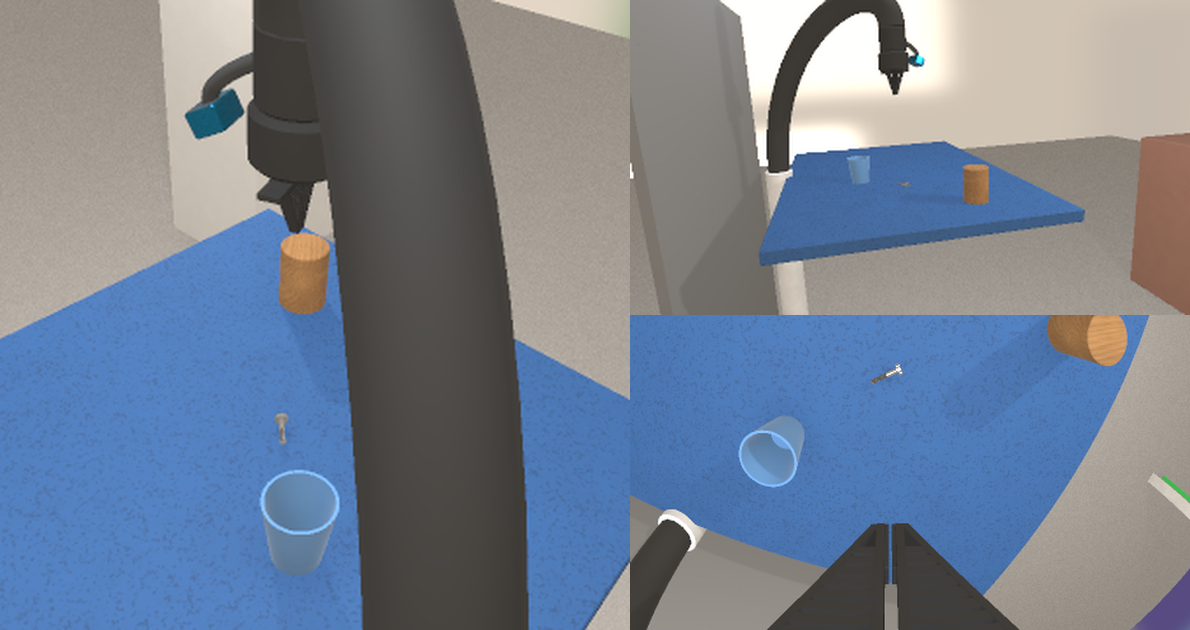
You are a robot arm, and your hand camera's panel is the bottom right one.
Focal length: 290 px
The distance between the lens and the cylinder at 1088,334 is 9 inches.
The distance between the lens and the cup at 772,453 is 14 inches.
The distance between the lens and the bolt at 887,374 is 13 inches.
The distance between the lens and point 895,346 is 12 inches.
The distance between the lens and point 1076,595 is 83 inches.
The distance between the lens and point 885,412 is 14 inches.
